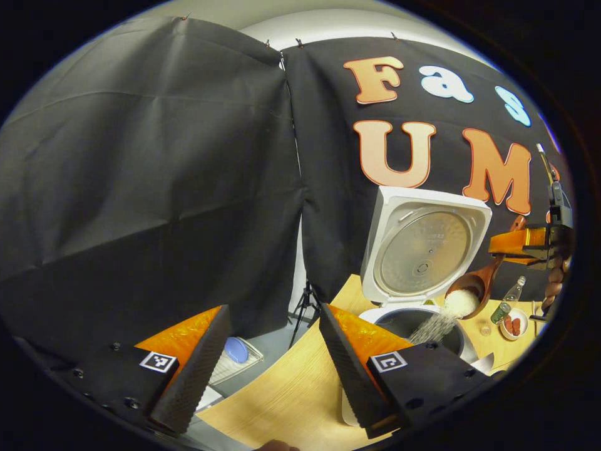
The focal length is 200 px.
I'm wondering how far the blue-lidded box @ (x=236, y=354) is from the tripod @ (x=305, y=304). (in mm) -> 557 mm.
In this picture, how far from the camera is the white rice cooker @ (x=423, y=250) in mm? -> 301 mm.
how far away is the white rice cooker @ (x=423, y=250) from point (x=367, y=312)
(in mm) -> 172 mm.
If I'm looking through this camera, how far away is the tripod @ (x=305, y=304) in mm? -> 1192 mm.
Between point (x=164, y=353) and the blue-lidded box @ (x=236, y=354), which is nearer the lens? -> Point (x=164, y=353).
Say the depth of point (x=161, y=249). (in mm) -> 437 mm.
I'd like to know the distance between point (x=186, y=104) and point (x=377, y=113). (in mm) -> 711 mm.
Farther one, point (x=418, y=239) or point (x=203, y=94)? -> Point (x=203, y=94).
